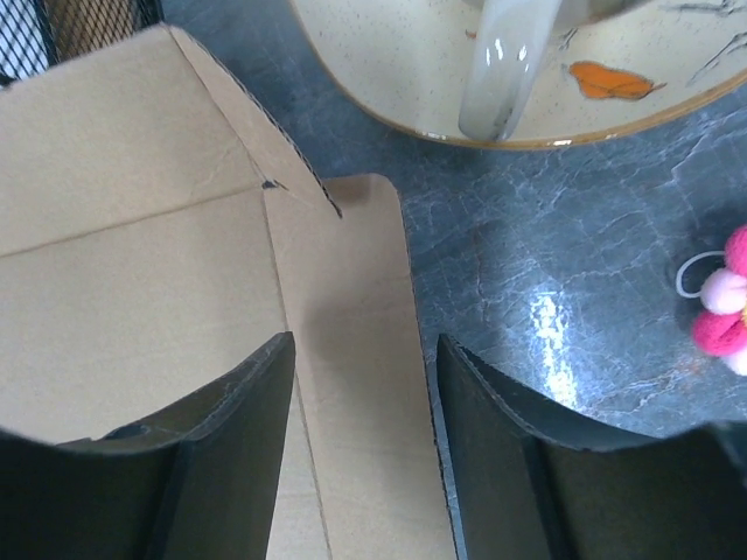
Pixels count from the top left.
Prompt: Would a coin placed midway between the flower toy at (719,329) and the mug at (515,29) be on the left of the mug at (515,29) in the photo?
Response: no

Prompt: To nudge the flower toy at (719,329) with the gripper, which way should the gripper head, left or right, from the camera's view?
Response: right

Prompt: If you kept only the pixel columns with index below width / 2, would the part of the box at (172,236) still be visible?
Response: yes

